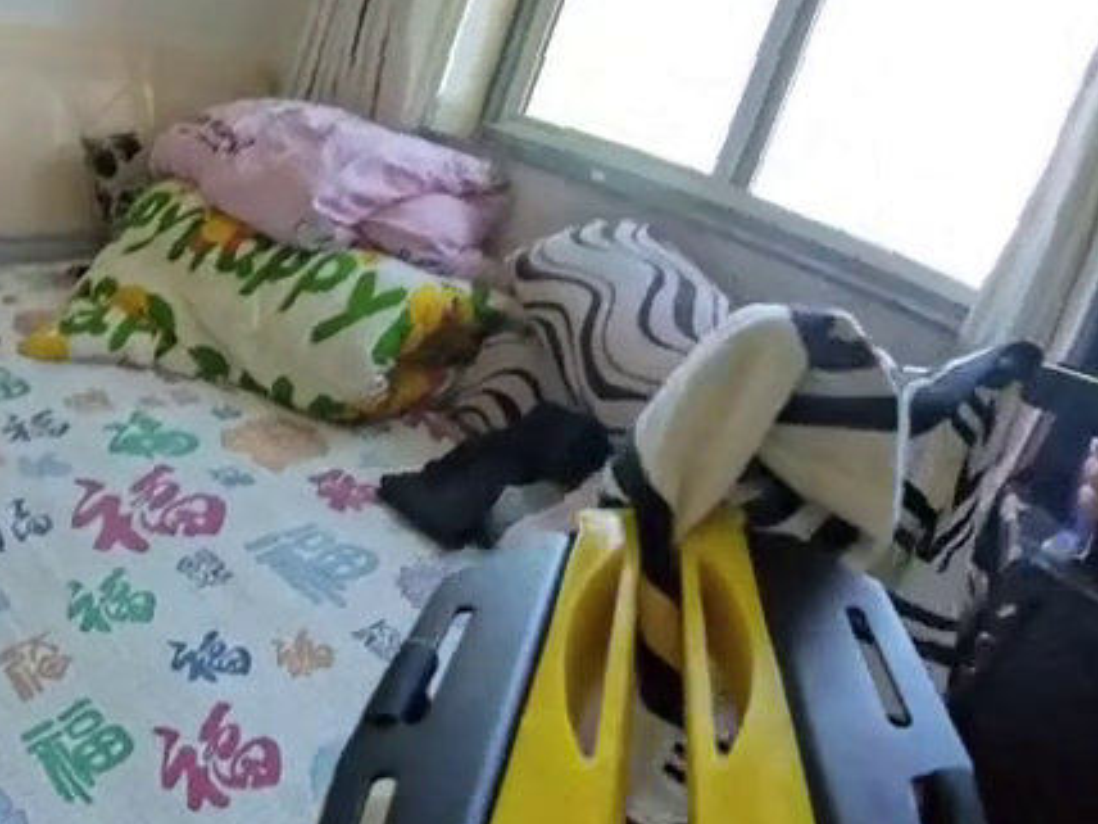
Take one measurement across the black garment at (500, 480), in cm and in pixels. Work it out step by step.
Physical size ≈ 32.2 cm
Opposite edges: (409, 524), (604, 432)
Size in pixels = √((604 - 409)² + (524 - 432)²) = 216 px
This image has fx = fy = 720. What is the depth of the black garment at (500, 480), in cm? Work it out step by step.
Distance from the camera = focal length · physical size / size in pixels = 720 · 32.2 / 216 = 107.3 cm
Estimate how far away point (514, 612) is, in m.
0.096
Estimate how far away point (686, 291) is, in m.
1.186
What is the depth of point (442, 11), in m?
1.521
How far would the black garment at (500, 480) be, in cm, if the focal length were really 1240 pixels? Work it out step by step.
Distance from the camera = focal length · physical size / size in pixels = 1240 · 32.2 / 216 = 184.9 cm
